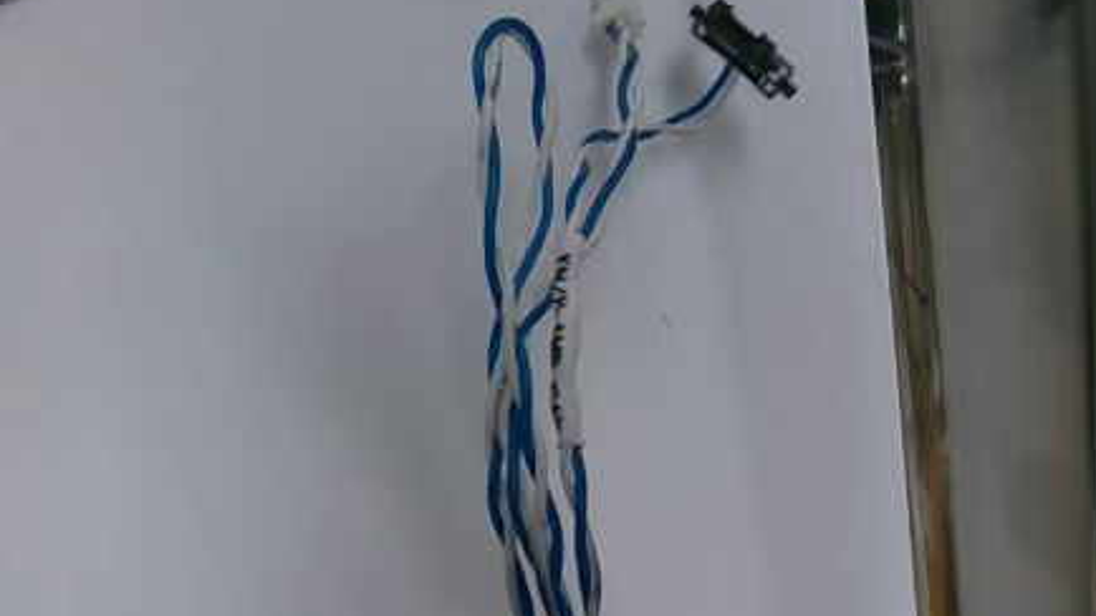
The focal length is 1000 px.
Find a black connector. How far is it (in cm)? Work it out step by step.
Pixel: (756, 59)
Edge pixels: (694, 6), (794, 88)
Span in pixels = √((794 - 694)² + (88 - 6)²) = 129 px
Real span ≈ 1.7 cm
Distance from the camera = focal length · real span / span in pixels = 1000 · 1.7 / 129 = 13.2 cm
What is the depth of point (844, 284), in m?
0.140
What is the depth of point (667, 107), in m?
0.131
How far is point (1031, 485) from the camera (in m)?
0.133
